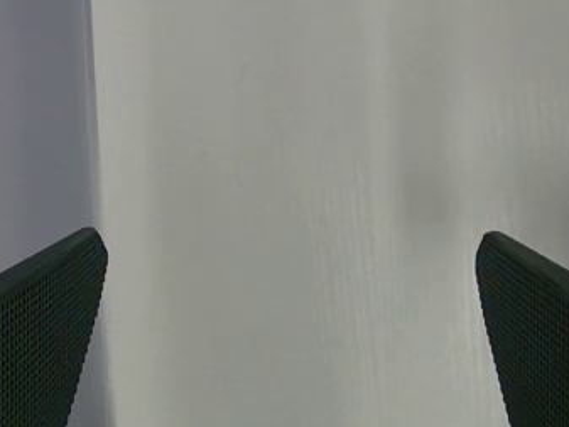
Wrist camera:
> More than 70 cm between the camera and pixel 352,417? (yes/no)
No.
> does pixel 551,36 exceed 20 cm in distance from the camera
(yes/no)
Yes.
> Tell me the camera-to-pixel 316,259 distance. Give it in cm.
33.7 cm.
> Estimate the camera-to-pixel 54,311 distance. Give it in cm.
12.1 cm.
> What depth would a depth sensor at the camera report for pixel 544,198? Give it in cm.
28.5 cm.
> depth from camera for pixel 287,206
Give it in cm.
34.1 cm.
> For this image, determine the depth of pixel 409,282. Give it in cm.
31.6 cm.
